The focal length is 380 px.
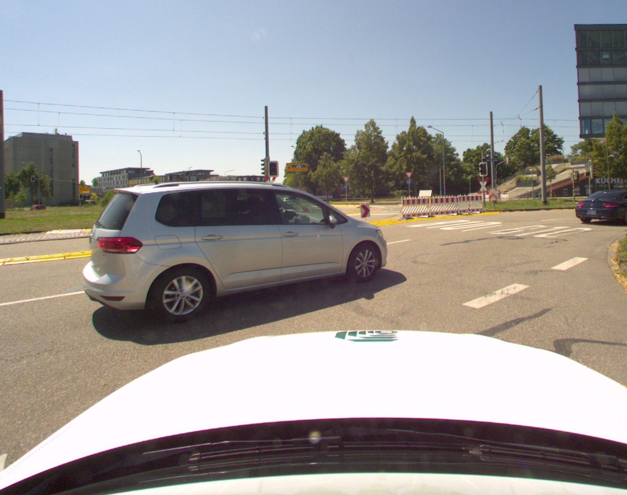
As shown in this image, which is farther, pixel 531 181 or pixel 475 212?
pixel 531 181

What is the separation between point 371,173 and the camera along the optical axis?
5726cm

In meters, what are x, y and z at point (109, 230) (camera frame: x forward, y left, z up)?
(4.45, 2.16, 0.22)

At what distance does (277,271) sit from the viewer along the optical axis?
5516mm

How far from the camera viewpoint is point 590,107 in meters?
56.2

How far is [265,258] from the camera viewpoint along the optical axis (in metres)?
5.41

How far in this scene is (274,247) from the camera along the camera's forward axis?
544 centimetres

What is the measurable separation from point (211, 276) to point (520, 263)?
562cm

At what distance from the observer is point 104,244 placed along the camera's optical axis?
437 cm

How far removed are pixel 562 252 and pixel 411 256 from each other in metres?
3.47

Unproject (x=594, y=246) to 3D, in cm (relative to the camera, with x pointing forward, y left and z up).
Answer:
(867, -684, -2)

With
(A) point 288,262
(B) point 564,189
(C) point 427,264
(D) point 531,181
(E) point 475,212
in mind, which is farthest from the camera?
(D) point 531,181

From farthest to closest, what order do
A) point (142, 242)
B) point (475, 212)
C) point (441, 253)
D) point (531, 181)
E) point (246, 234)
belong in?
point (531, 181) → point (475, 212) → point (441, 253) → point (246, 234) → point (142, 242)

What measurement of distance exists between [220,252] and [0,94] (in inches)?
1255

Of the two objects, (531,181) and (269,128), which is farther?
(531,181)

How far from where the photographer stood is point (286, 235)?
551 cm

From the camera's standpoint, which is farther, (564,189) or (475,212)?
(564,189)

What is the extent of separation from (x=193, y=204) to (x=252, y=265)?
1087 mm

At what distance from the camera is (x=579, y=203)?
45.1 feet

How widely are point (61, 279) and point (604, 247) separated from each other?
10446mm

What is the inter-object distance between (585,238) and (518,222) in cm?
535

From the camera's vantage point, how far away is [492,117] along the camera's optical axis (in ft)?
107

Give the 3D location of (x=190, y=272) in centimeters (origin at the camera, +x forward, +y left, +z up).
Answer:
(495, 145, -26)
